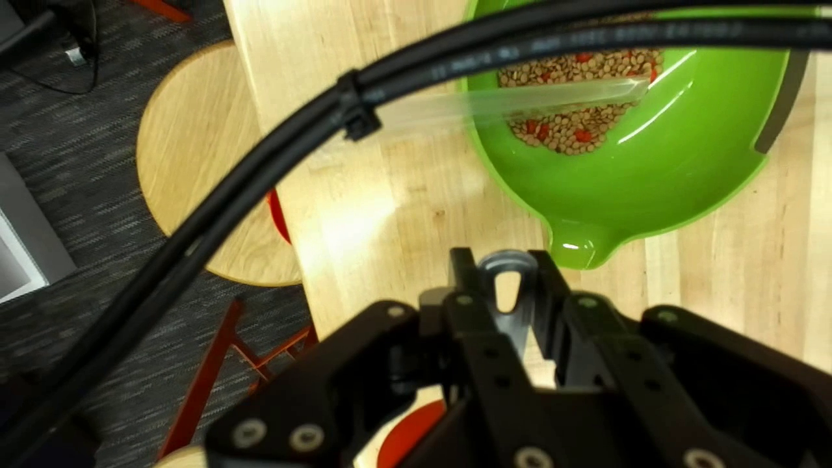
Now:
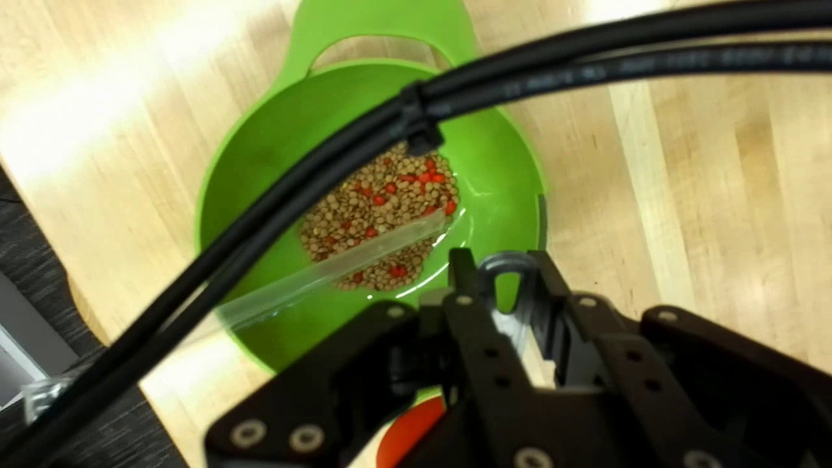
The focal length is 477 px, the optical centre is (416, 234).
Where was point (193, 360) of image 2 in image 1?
[348, 197]
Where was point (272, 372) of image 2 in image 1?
[499, 179]
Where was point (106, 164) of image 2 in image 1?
out of view
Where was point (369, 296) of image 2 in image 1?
[547, 157]
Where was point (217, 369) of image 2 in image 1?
[369, 212]
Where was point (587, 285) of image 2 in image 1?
[747, 191]
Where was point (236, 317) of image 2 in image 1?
[485, 109]
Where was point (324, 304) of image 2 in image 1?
[507, 153]
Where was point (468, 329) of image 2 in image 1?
on the gripper
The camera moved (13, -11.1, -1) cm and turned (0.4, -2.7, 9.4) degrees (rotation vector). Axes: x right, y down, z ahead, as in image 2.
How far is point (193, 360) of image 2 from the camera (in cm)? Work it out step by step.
In image 1: (348, 197)
Lens distortion: small
With the camera's turn undone = (348, 197) rotated by (-0.4, 2.7, -9.4) degrees = (366, 210)
Disparity in x = 366 - 193 = 173 px
Pixels from centre = 366 - 416 = -50 px
Depth = (focal length * move right - pixels from centre * move ahead) / disparity = (477 * 13 - (-50) * (-1)) / 173 = (6201 - 50) / 173 = 6151 / 173 = 35.6 cm
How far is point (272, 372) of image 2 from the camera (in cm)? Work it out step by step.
In image 1: (499, 179)
Lens distortion: small
With the camera's turn undone = (499, 179) rotated by (-0.4, 2.7, -9.4) degrees = (512, 167)
Disparity in x = 512 - 272 = 240 px
Pixels from centre = 512 - 416 = 96 px
Depth = (focal length * move right - pixels from centre * move ahead) / disparity = (477 * 13 - 96 * (-1)) / 240 = (6201 - (-96)) / 240 = 6297 / 240 = 26.2 cm
